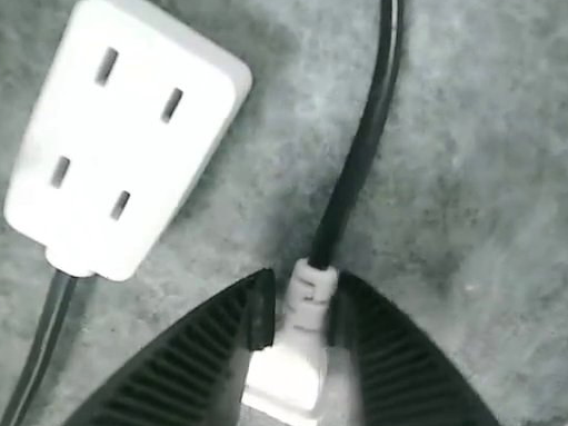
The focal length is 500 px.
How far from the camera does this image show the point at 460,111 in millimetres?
112

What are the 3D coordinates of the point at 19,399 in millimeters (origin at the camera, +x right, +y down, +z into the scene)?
(-75, 53, 147)

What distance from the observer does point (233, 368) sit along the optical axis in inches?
3.98

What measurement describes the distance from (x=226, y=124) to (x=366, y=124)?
3.1 centimetres

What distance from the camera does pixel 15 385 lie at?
14.8cm

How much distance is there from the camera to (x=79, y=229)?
4.34 inches

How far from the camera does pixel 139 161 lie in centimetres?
10.3

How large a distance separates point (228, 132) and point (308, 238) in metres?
0.033

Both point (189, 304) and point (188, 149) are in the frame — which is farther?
point (189, 304)

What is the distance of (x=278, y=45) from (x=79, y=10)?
39mm

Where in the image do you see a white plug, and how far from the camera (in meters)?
(282, 379), 0.126 meters

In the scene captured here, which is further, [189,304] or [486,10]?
[189,304]

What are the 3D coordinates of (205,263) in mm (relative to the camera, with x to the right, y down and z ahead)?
(-20, 13, 129)

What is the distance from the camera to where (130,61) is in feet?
0.312

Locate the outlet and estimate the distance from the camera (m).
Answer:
(118,130), 0.101 m

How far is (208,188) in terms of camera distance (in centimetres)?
12.2

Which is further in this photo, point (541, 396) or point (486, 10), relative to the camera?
point (541, 396)

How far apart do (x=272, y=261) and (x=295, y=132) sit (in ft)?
0.112

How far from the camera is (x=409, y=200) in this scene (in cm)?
12.0
